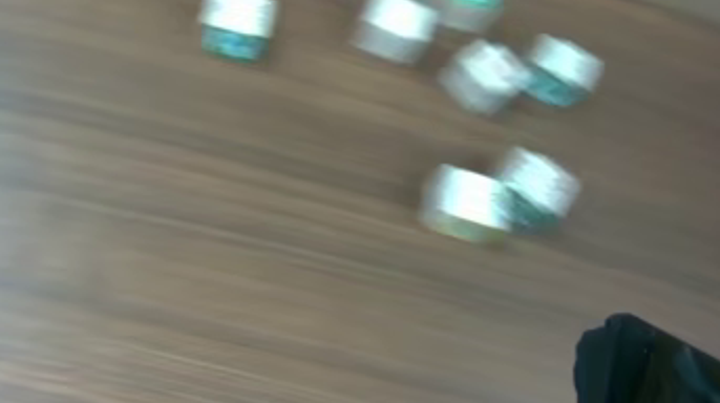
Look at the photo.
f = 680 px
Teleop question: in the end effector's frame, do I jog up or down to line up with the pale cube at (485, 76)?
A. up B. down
B.
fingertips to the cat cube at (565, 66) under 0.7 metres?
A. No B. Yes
B.
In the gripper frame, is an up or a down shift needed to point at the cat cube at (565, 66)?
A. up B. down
B.
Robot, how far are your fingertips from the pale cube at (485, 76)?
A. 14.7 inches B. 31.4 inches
A.
